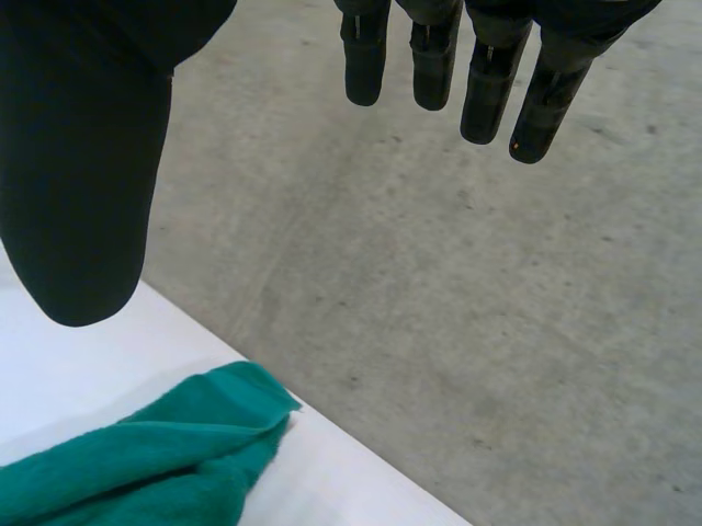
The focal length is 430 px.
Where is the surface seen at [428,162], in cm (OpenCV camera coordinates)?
(11.9, -14.2, 63.6)

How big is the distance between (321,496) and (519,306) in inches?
14.35

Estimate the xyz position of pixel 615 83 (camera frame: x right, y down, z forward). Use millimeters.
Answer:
(358, -234, 570)

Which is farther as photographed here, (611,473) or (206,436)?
(611,473)

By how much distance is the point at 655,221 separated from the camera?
560 millimetres

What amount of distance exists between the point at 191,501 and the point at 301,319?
1.153 ft

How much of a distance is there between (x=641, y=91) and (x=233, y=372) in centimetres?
64.7

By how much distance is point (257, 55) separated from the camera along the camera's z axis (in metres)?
0.704

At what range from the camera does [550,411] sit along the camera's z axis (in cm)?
59.7

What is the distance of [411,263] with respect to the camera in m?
0.644

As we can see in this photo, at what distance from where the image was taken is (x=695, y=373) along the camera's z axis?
551 mm

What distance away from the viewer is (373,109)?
65.6 cm

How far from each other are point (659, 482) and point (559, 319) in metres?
0.245

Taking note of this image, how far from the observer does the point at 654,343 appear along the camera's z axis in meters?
0.562

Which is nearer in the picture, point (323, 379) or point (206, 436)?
point (206, 436)

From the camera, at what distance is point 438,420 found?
25.12 inches

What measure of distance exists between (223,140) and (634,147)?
0.610 metres

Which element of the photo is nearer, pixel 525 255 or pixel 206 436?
pixel 206 436

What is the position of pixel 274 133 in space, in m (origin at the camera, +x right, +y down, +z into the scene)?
(-0.117, -0.204, 0.698)

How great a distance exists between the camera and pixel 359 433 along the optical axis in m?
0.670

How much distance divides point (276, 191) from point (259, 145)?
8.3 cm
